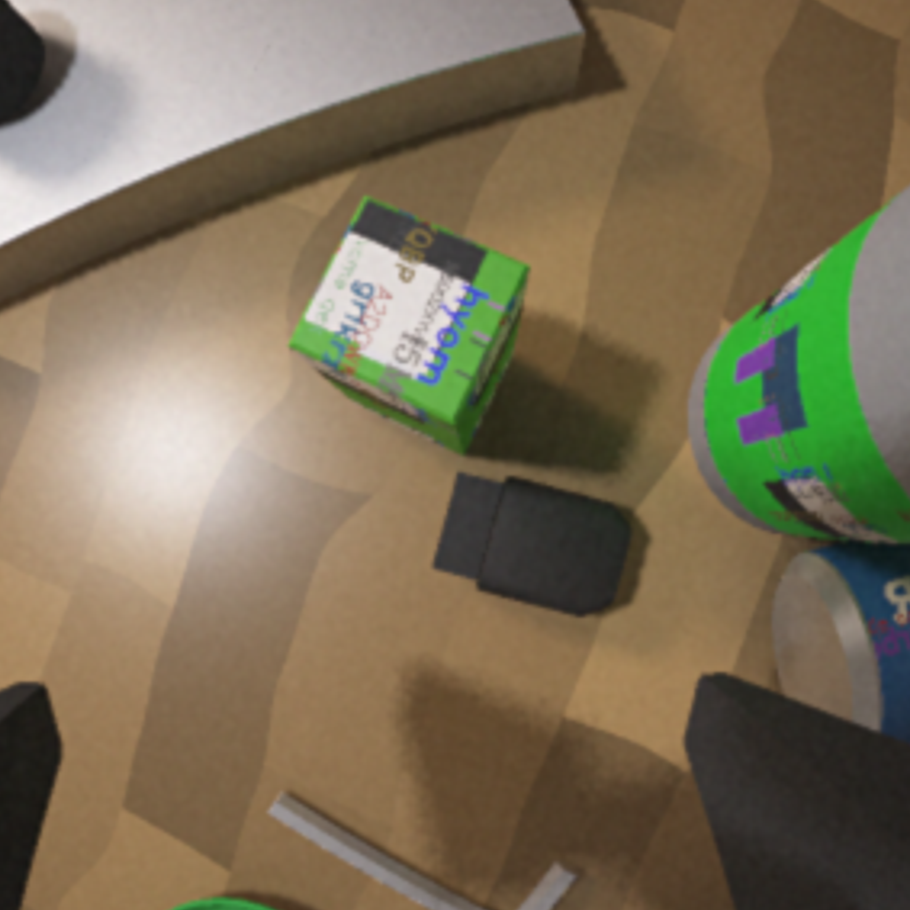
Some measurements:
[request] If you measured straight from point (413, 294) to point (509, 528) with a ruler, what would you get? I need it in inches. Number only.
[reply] 2.8
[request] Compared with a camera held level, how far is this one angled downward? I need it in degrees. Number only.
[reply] 86
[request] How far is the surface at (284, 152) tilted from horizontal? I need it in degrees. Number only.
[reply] 90
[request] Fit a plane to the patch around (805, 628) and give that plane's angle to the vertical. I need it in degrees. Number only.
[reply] 0
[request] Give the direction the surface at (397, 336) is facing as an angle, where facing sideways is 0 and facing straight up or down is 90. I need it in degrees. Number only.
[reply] 90
